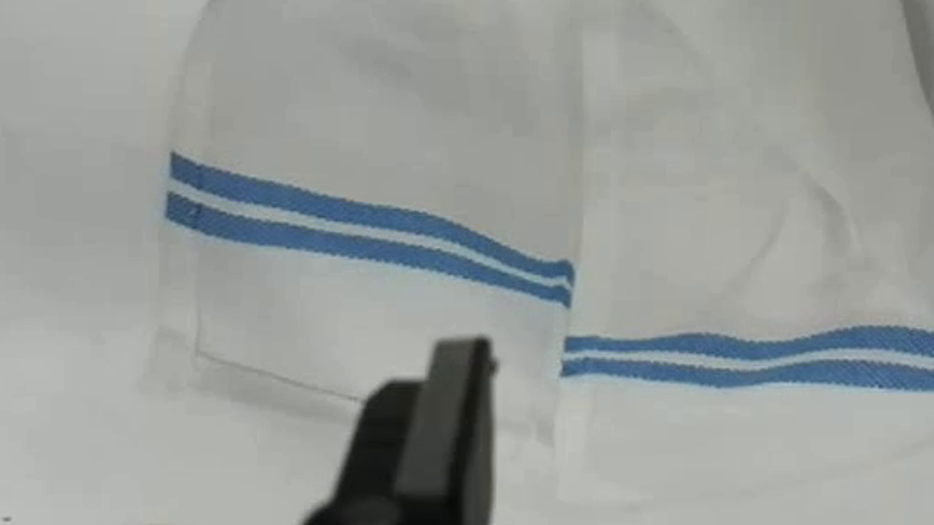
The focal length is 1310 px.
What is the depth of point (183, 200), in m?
0.442
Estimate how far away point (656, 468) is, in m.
0.457
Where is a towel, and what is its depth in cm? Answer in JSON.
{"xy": [561, 136], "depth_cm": 42.6}
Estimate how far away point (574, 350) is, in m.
0.445
